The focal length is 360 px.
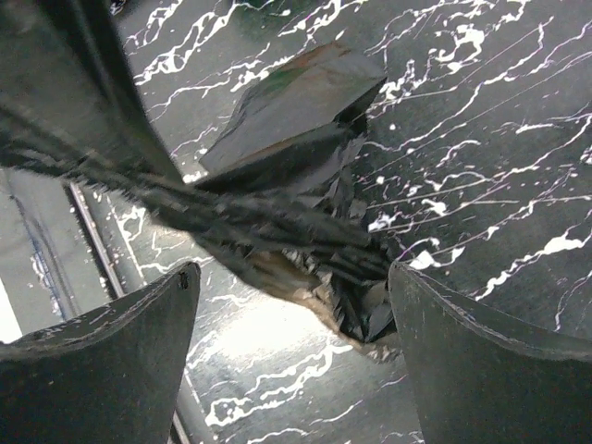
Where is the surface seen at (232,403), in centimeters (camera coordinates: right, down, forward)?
(-6.5, 17.2, 34.9)

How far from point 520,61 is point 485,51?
3.0 cm

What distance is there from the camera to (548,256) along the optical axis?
29.6 cm

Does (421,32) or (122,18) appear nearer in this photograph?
(421,32)

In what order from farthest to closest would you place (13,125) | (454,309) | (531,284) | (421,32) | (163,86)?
1. (163,86)
2. (421,32)
3. (531,284)
4. (454,309)
5. (13,125)

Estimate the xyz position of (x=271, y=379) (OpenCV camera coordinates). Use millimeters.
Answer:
(-27, 145, 341)

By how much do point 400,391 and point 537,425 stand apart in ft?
0.926

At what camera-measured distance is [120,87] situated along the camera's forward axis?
10.5cm

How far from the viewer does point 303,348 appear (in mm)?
336

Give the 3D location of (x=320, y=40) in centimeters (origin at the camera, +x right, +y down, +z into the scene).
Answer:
(2.0, -17.7, 34.4)

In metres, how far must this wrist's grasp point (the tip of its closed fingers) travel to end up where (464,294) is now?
0.218

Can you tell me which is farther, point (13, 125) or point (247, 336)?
point (247, 336)

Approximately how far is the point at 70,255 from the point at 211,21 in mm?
291

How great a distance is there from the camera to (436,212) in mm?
316

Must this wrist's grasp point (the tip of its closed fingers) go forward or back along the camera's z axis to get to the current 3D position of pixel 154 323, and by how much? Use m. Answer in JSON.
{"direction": "back", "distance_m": 0.049}

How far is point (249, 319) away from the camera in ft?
1.142

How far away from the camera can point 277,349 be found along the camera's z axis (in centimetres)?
34.1

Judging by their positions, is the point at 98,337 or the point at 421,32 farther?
the point at 421,32

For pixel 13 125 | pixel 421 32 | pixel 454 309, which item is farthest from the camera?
pixel 421 32

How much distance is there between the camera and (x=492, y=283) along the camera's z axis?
304 mm

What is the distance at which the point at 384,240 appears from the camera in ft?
1.064

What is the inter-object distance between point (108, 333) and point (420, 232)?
0.282 m

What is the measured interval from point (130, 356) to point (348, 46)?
332 millimetres

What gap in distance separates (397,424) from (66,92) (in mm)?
342

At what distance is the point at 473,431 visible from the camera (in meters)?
0.079

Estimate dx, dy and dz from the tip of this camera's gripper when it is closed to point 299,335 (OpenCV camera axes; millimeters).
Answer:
(1, 83, 188)

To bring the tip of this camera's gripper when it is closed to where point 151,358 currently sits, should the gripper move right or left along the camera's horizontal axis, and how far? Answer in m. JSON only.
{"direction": "left", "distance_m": 0.038}
